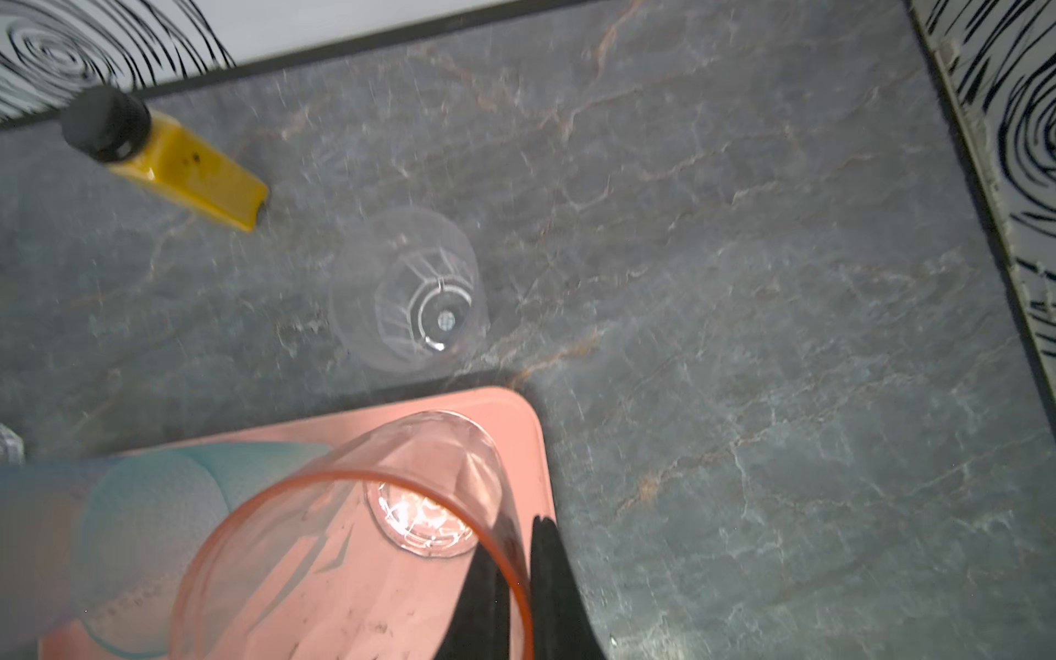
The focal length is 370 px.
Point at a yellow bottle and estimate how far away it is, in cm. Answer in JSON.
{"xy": [137, 141], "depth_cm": 22.0}
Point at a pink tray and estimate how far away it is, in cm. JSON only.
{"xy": [493, 406], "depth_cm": 26.6}
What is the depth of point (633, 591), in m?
0.242
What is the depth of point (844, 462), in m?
0.241
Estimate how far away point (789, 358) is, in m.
0.254
